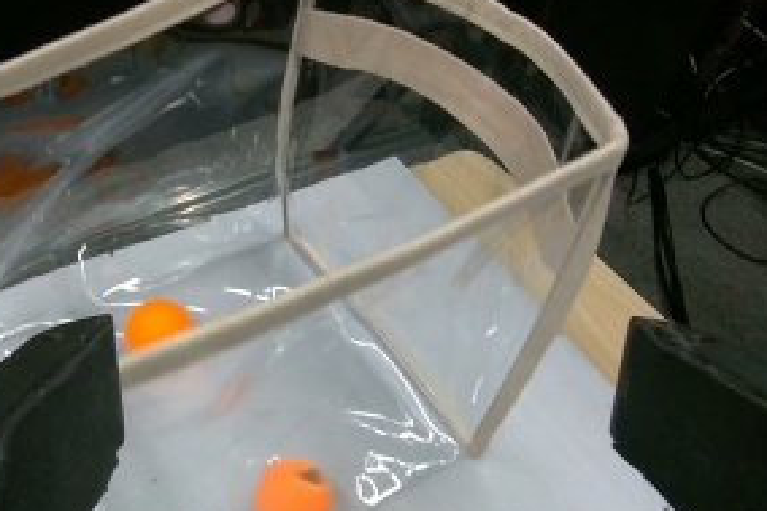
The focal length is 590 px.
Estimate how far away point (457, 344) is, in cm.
38.5
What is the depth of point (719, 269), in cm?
134.2
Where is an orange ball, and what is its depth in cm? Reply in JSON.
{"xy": [295, 490], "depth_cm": 30.8}
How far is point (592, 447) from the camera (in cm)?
34.7
